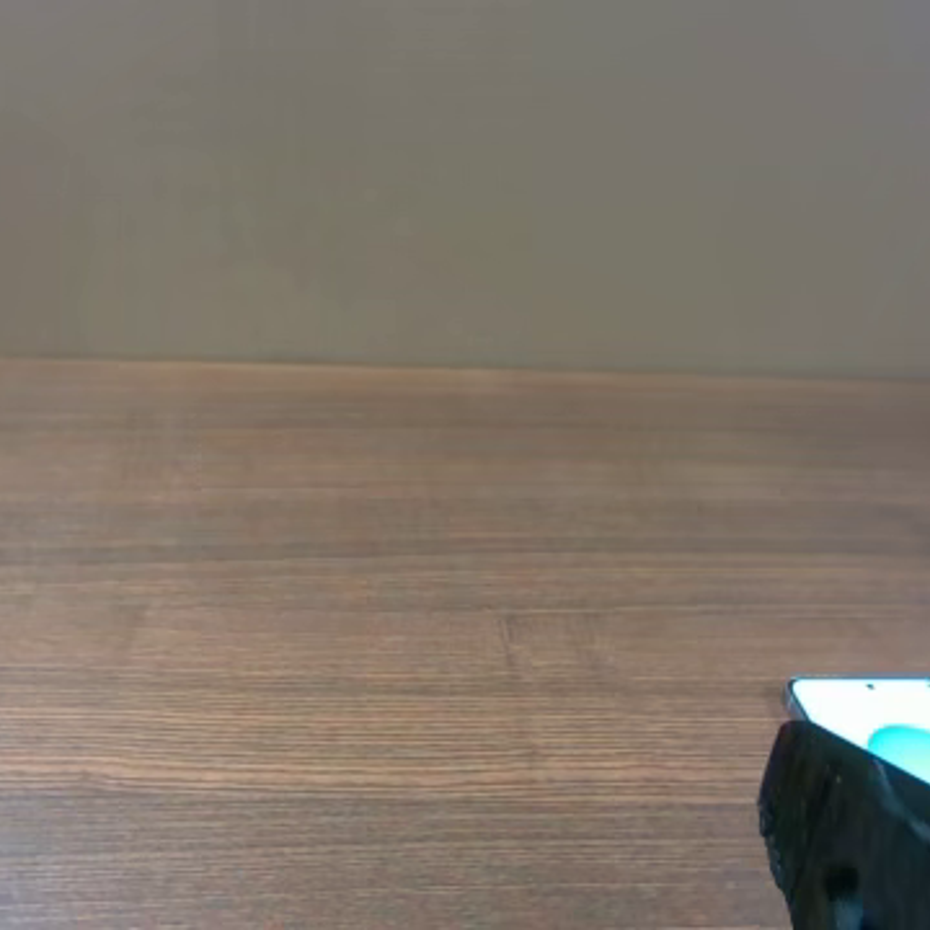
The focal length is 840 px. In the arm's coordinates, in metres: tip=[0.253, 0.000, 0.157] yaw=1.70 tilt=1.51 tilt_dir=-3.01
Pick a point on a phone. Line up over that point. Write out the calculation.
Phone: at (902, 719)
Where the gripper would land: below the picture
Gap right in the picture ≈ 0.217 m
Gap up in the picture ≈ 0.169 m
Picture right, in the arm's axes = (cos(yaw), sin(yaw)) = (cos(1.70), sin(1.70)) = (-0.129, 0.992)
Picture up, in the arm's axes = (-sin(yaw), cos(yaw)) = (-0.992, -0.129)
Move = gap right * picture right + gap up * picture up = 0.217 * (-0.129, 0.992) + 0.169 * (-0.992, -0.129) = (-0.196, 0.193) m
Target = tip + move = (0.253, 0.000) + (-0.196, 0.193) = (0.057, 0.193) m
Distance to move = sqrt((-0.196)^2 + 0.193^2) = 0.275 m
Lined up before the move (within 0.02 m)? 0.275 >= 0.02, so no
